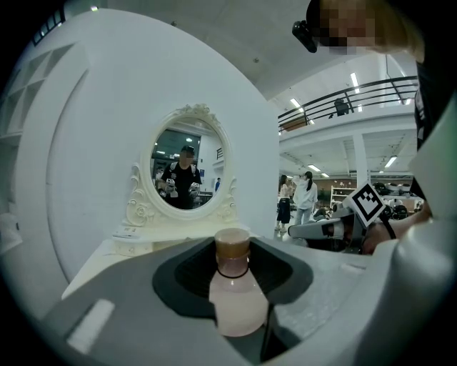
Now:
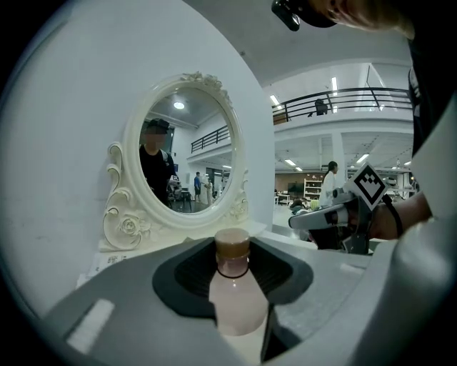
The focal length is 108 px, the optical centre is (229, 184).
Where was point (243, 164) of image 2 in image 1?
[232, 173]
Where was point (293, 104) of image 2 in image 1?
[312, 106]
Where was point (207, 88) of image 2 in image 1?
[197, 116]
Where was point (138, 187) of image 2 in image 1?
[148, 189]
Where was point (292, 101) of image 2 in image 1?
[311, 103]
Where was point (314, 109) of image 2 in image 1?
[334, 109]
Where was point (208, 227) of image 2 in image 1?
[197, 222]
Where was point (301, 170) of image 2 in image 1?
[328, 176]
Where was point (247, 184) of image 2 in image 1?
[235, 190]
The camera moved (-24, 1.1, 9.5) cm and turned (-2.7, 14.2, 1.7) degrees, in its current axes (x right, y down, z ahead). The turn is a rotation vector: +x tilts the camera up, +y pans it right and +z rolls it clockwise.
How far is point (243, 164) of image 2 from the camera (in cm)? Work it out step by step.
In image 1: (232, 173)
Lens distortion: small
Corrected for the turn = (232, 173) rotated by (2.7, -14.2, -1.7) degrees = (204, 168)
Shift in x = 204 - 243 = -39 px
Pixels from centre = 204 - 229 = -25 px
Depth = (focal length * move right - pixels from centre * move ahead) / shift = (108 * (-24) - (-25) * 9.5) / (-39) = (-2592 - (-237.5)) / (-39) = -2354.5 / (-39) = 60.4 cm
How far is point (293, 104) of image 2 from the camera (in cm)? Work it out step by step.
In image 1: (312, 106)
Lens distortion: too large to triangulate
Estimated depth ≈ 272.3 cm
